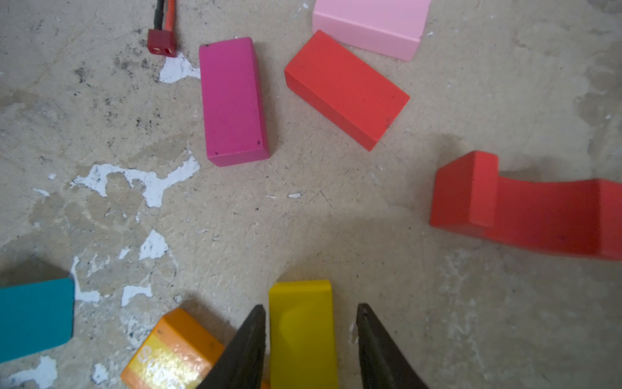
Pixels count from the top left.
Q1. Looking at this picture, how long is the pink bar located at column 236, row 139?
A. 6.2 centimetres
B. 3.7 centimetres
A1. A.

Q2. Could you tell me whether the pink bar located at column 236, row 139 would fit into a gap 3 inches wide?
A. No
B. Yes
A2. B.

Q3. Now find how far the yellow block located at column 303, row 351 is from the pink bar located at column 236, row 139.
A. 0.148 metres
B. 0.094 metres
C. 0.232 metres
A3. B.

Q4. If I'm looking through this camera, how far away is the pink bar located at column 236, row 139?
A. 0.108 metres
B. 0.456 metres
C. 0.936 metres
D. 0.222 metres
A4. A.

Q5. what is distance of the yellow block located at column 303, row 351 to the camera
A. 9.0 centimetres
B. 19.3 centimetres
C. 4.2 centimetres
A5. A.

